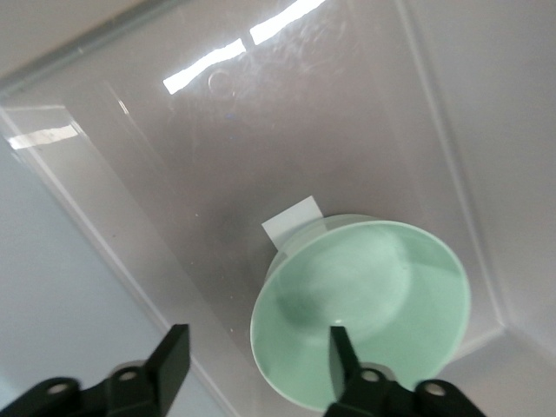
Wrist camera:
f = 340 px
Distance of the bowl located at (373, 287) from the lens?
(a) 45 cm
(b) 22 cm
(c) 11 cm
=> (b) 22 cm
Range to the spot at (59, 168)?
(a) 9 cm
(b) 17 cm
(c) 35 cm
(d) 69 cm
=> (b) 17 cm
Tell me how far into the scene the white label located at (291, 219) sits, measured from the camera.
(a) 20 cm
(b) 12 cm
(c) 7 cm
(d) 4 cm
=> (a) 20 cm
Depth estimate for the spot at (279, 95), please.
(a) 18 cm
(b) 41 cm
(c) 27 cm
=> (a) 18 cm
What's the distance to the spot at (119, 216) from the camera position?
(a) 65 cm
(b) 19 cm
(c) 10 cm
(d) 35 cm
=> (b) 19 cm
